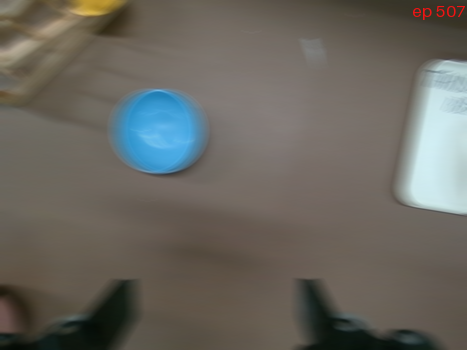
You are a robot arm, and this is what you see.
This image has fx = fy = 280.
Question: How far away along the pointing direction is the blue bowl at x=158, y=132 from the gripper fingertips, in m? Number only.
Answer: 0.344

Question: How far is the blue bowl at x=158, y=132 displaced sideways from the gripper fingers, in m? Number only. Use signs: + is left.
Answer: +0.126

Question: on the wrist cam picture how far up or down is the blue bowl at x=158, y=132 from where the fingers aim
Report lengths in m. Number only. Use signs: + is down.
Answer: -0.113

